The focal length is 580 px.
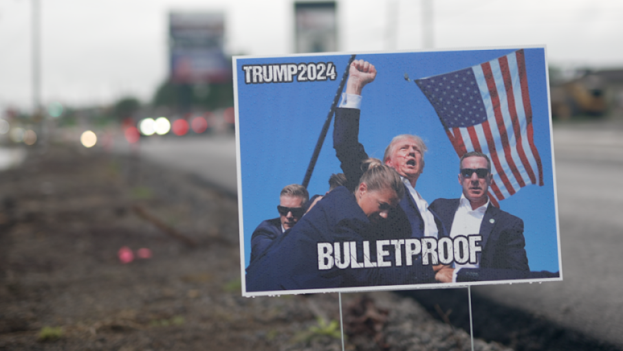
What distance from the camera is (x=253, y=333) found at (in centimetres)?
402

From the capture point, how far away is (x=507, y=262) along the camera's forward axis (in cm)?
270

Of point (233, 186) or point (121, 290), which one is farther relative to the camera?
point (233, 186)

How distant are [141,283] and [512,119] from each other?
3958mm

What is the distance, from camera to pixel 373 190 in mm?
2691

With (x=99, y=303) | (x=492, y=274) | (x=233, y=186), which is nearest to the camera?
(x=492, y=274)

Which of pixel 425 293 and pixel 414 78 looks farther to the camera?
pixel 425 293

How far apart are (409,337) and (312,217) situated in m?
1.48

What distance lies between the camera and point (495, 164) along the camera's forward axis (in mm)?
2751

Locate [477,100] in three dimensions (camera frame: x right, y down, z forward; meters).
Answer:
(0.79, -0.36, 2.76)

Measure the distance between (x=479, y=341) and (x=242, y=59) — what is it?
2.29m

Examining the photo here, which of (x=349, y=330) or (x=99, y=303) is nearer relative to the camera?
(x=349, y=330)

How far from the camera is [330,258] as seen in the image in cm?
269

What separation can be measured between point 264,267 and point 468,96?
1.26 m

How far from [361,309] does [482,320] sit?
933mm

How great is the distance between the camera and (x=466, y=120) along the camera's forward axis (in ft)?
8.95

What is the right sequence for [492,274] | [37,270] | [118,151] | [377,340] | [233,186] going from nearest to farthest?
[492,274] < [377,340] < [37,270] < [233,186] < [118,151]

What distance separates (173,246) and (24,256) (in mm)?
1695

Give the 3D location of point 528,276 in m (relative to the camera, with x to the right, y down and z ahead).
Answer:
(1.01, 0.47, 2.71)

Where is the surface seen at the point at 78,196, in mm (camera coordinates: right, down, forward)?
(-5032, 454, 12542)

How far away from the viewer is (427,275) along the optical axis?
2677 mm

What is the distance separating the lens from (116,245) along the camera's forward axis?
7.36m

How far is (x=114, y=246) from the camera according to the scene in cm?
729
